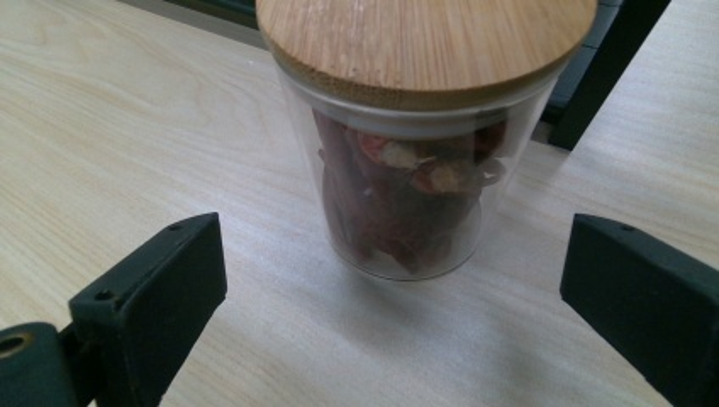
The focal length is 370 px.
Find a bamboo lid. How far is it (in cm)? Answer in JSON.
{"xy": [395, 55], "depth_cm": 6.2}
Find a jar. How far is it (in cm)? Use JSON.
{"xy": [418, 78], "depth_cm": 5.9}
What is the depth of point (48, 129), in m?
0.18
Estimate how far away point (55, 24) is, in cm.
24.0
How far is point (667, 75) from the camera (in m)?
0.18
